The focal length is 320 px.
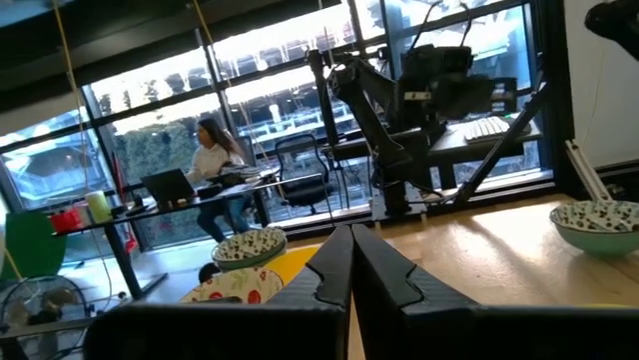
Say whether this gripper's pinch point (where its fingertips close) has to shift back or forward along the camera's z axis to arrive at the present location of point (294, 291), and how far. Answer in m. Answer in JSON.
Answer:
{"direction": "back", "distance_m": 0.048}

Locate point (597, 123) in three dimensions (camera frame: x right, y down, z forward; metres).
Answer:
(2.034, -0.440, 2.363)

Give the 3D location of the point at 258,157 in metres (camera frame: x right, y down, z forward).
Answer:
(-0.661, -0.262, 3.319)

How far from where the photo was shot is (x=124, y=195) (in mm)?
3431

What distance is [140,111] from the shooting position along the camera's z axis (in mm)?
3324

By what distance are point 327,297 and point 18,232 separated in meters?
4.035

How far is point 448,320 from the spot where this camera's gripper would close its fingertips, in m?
0.069

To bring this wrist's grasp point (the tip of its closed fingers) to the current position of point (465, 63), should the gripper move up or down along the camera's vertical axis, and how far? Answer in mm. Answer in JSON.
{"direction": "up", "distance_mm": 211}

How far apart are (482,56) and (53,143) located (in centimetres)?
439.7

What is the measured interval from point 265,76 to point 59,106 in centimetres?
212.8

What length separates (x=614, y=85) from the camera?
7.464 feet

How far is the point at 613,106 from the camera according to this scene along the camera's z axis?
231.1cm

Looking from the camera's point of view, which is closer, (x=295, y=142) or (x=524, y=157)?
(x=524, y=157)

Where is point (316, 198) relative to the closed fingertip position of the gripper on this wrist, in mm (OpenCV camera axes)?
(-67, 114, 2689)

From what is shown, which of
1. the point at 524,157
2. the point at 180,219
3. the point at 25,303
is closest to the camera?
the point at 524,157

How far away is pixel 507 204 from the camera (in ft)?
2.323

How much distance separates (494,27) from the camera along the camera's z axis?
2.803 m

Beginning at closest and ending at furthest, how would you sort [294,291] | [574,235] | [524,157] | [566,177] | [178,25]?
[294,291], [574,235], [566,177], [524,157], [178,25]

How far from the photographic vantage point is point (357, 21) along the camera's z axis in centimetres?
291.4

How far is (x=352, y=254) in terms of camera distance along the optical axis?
82mm

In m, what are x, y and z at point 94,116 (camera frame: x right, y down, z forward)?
(-2.402, -0.700, 3.366)

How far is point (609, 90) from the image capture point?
228.7cm

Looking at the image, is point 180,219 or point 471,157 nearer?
point 471,157

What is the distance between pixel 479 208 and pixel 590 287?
0.335m

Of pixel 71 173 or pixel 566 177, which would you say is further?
pixel 71 173

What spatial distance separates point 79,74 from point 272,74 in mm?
1932

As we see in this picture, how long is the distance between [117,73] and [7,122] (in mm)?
1327
